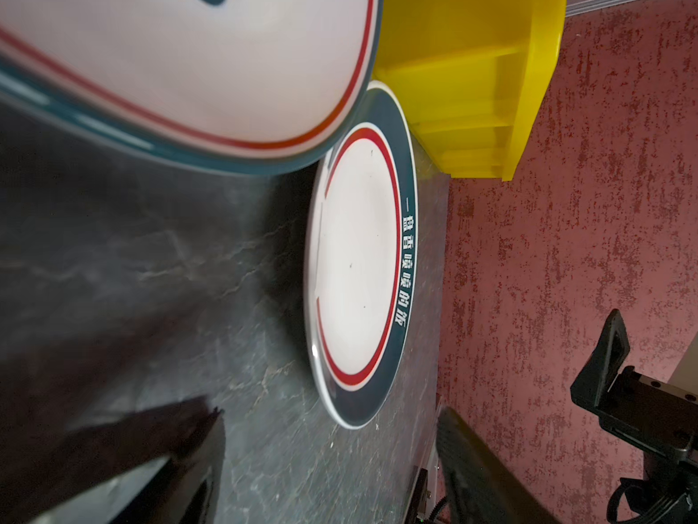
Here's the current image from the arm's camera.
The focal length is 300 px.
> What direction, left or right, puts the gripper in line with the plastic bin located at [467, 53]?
right
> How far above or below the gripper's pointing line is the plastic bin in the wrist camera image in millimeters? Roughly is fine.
up: 105
